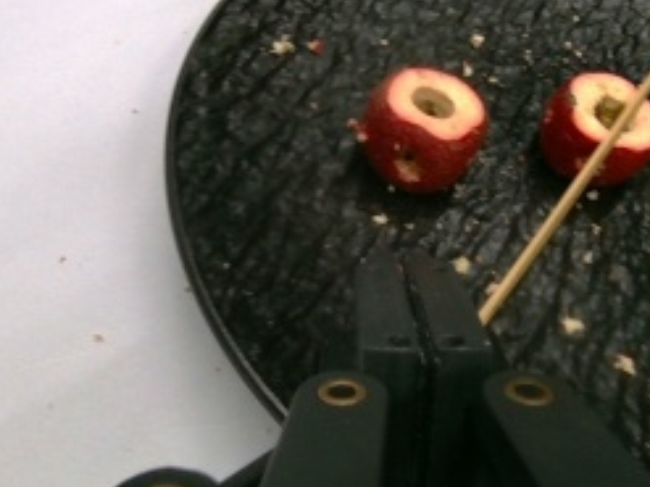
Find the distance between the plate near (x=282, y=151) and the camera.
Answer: About 14.4 cm.
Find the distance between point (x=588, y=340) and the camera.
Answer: About 13.1 cm.
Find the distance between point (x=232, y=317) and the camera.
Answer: About 11.4 cm.
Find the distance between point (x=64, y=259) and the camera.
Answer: About 14.2 cm.
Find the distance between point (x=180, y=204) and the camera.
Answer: About 12.5 cm.
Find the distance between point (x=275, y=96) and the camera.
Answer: About 15.1 cm.
